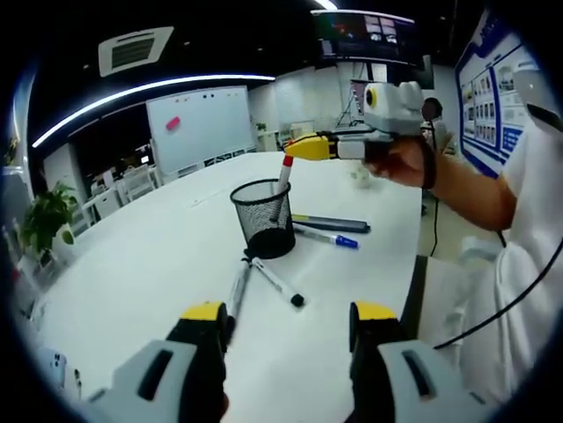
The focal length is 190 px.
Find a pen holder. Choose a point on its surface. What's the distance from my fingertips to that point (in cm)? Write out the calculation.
Where the fingertips would meet: pixel (284, 285), depth ≈ 12.4 cm
Pen holder: pixel (262, 209), depth ≈ 23.3 cm
Forward = object depth - fingertip depth = 23.3 - 12.4 = 10.9 cm
Right of the fingertips ≈ -3.0 cm
Down from the fingertips ≈ -5.7 cm
Distance = sqrt(forward^2 + right^2 + down^2) = sqrt(10.9^2 + (-3.0)^2 + (-5.7)^2) = 12.7 cm
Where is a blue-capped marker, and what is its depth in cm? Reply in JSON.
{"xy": [311, 233], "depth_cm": 30.6}
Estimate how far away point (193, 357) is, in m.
0.048
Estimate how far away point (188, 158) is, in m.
1.198
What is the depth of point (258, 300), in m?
0.207
